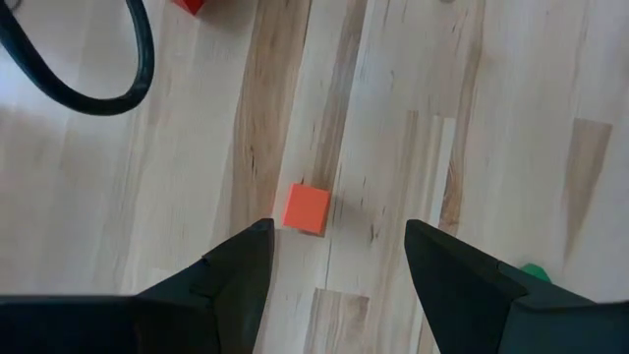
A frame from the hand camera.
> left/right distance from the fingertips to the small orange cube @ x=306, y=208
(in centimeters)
Left 1.8cm
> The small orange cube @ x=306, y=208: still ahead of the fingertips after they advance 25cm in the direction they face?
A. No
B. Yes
A
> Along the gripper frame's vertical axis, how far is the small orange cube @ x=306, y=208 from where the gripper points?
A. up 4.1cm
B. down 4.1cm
B
